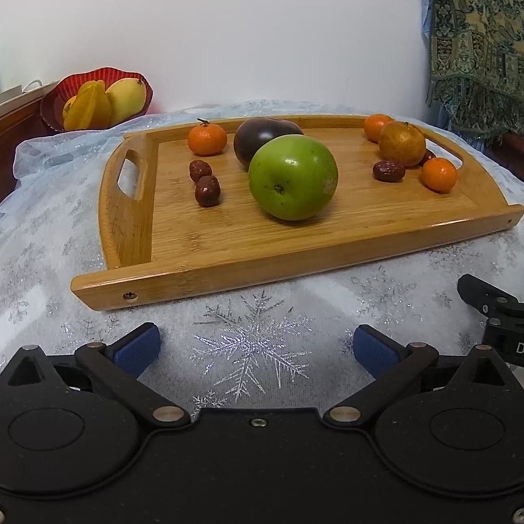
I want the one farther from the camera, the red bowl @ 53,102 or the green apple @ 292,171. -> red bowl
Would you mind estimating how wide the green apple @ 292,171 is in metres? Digits only. -> 0.059
How distant is the tangerine @ 437,177 from the red bowl @ 53,102 in metres? Digits only. -> 0.610
Next, the distance between the green apple @ 292,171 and the bamboo tray @ 167,248. Answer in metres. Digits only. -> 0.093
